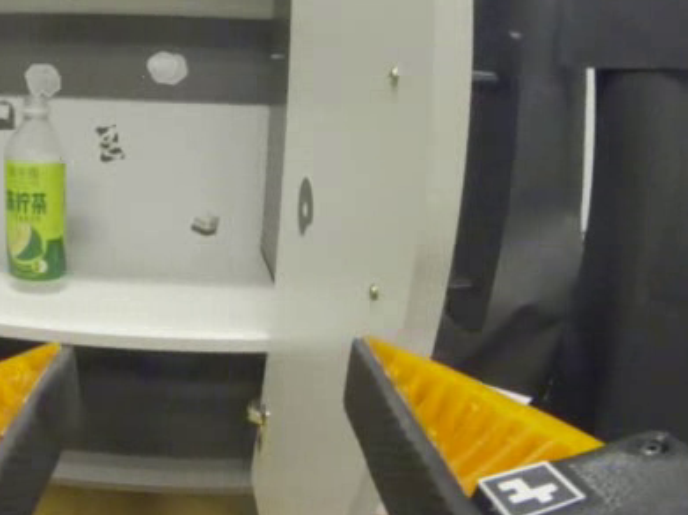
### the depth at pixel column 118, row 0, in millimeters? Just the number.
541

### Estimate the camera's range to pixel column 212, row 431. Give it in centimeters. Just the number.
62.5

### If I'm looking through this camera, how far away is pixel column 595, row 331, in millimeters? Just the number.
1003

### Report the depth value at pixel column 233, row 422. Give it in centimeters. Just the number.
64.3

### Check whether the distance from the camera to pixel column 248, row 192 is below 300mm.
no

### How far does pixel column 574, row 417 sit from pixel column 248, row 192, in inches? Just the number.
33.7

